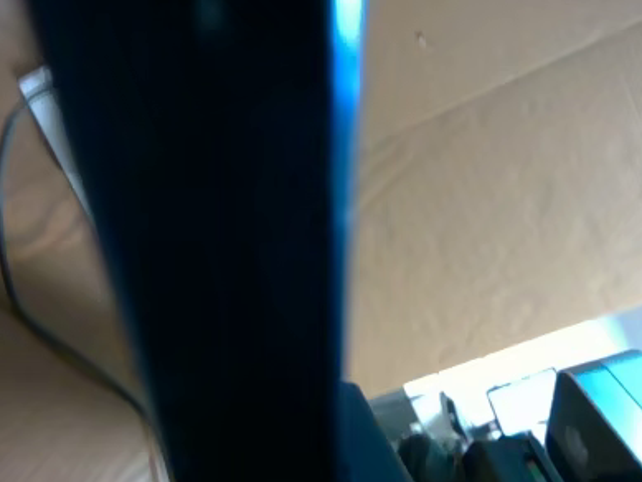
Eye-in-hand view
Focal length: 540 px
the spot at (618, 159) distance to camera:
0.80 m
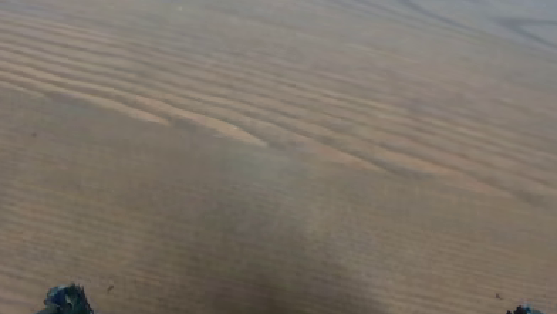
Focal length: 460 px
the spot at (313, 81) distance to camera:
0.34 m
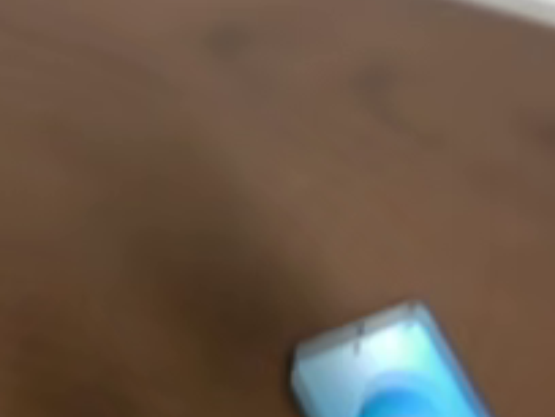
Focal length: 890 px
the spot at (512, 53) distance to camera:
0.56 m
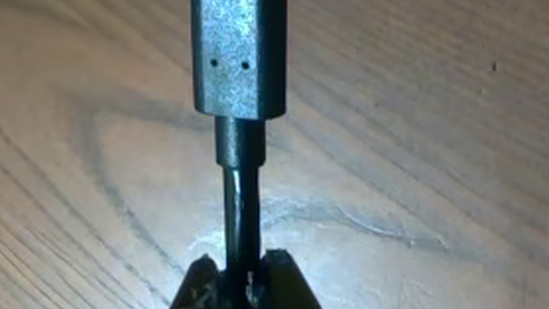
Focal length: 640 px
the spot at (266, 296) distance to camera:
0.08 m
